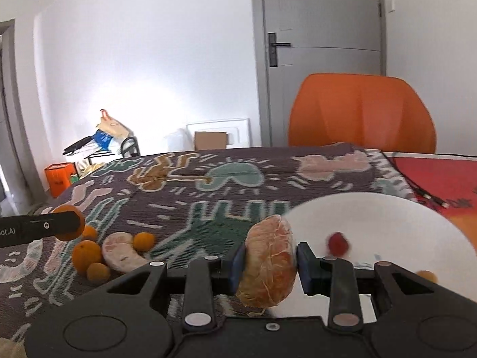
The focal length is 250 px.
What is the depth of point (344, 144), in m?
0.56
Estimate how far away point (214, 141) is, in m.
1.72
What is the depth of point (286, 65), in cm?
153.3
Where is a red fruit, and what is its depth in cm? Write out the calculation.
Location: (337, 243)
Edges: (327, 248), (348, 241)
Size in the image = sqrt((348 - 327)^2 + (248 - 241)^2) = 22 px
Actual size ≈ 2.1 cm
Depth = focal length * actual size / size in the image = 250 * 2.1 / 22 = 23.9 cm
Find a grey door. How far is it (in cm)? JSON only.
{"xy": [319, 47], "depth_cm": 146.6}
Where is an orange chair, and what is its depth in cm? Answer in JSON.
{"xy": [361, 115], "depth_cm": 75.9}
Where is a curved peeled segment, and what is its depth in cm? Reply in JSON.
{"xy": [121, 256], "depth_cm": 23.9}
